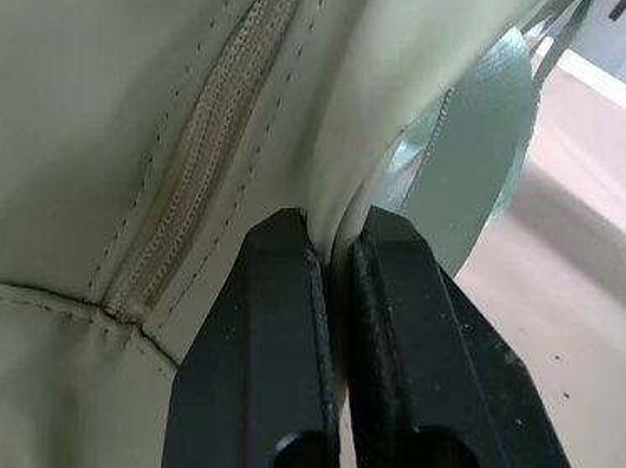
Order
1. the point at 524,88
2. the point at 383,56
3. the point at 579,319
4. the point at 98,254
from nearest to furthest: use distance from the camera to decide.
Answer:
the point at 383,56, the point at 98,254, the point at 524,88, the point at 579,319

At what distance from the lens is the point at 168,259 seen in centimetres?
11.2

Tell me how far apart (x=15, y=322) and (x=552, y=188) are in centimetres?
37.4

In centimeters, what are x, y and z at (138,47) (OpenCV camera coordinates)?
(-2.7, -2.9, 9.9)

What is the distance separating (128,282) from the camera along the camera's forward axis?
0.11 metres

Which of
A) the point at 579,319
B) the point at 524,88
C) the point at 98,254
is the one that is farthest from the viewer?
the point at 579,319

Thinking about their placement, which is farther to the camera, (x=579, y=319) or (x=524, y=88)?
(x=579, y=319)

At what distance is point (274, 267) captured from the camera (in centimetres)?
7.4

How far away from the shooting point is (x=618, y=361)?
0.32 meters

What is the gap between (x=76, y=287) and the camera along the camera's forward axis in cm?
11.5

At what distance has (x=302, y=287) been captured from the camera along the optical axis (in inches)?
2.80

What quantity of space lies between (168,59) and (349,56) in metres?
0.03

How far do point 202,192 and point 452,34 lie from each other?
4.6 cm

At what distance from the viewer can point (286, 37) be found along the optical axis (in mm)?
98

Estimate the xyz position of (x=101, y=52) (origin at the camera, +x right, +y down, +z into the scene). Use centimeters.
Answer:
(-3.2, -2.8, 9.8)

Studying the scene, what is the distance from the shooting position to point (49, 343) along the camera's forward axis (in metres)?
0.12

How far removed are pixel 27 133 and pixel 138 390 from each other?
49 millimetres

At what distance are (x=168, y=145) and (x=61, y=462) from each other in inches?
2.72

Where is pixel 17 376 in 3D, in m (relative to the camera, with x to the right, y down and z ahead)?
(-0.055, 0.027, 0.122)

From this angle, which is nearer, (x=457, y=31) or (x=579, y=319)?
(x=457, y=31)

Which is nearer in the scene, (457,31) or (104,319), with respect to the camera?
(457,31)

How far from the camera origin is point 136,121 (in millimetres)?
104

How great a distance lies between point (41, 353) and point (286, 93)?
0.07 metres
